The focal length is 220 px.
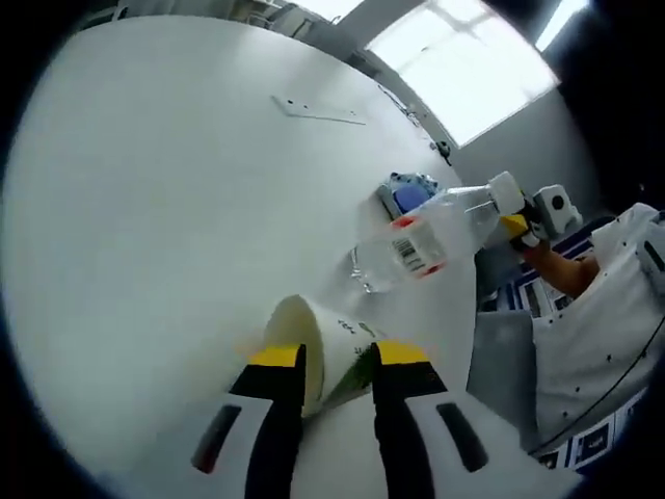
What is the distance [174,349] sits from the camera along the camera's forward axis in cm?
9.3

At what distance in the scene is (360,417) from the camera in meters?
0.153

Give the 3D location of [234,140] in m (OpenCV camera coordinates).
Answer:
(-0.110, -0.113, 0.193)

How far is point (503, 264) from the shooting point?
1.925 metres

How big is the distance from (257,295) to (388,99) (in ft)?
4.615

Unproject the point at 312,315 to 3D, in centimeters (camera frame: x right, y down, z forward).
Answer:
(-1.3, 3.4, 10.5)

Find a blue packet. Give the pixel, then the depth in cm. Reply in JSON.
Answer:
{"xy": [407, 195], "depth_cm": 39.6}

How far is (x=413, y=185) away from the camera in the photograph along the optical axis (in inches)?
17.19

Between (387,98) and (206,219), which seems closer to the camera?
(206,219)

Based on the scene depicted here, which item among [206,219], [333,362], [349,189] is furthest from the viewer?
[349,189]

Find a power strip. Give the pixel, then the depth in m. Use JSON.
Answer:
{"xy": [317, 110], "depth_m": 0.352}

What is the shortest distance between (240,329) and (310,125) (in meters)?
0.308

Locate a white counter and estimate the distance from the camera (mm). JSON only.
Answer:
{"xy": [156, 208], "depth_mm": 117}

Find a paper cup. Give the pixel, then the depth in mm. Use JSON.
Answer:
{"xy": [317, 348], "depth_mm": 97}

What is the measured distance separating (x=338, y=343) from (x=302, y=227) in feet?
0.431

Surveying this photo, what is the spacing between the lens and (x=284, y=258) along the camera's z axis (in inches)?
7.10

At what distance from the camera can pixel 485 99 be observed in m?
1.559

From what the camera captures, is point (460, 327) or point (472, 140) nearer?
point (460, 327)

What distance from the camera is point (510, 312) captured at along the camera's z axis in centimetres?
42.6

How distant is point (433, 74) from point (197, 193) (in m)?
2.750

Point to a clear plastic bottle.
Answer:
[426,239]

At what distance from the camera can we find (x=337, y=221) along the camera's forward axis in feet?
0.812
